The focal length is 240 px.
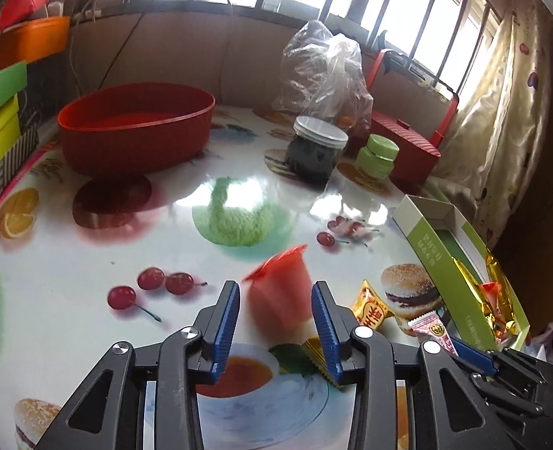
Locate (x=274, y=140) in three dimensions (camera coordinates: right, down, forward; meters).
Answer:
(-0.003, -0.131, 0.348)

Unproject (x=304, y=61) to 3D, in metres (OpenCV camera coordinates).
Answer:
(0.047, -0.271, 0.320)

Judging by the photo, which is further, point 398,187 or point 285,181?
point 398,187

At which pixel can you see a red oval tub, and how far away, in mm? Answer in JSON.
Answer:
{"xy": [138, 125], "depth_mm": 174}

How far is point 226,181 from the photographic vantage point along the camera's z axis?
9.36 inches

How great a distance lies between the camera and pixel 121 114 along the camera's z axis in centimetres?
28.4

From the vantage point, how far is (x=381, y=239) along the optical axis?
24.0 cm

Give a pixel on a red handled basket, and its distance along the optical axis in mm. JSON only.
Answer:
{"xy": [405, 144], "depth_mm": 362}

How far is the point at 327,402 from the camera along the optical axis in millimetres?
111

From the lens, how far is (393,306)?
0.582 ft

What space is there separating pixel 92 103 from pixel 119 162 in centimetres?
17.9

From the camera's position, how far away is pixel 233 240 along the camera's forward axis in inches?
7.28

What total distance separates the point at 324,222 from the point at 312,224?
0.56 inches

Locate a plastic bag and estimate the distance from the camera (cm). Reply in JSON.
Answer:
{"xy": [321, 67], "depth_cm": 30.3}

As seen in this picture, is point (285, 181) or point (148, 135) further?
point (285, 181)

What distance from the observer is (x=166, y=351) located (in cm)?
6.5

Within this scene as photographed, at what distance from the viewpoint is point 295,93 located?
343 mm

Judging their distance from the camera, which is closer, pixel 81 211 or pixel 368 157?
pixel 81 211

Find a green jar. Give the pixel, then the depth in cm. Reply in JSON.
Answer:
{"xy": [376, 155], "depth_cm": 31.9}

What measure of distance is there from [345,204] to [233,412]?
238mm

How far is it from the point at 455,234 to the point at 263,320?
34.7cm

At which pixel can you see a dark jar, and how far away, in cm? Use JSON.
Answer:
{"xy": [317, 151], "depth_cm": 26.9}
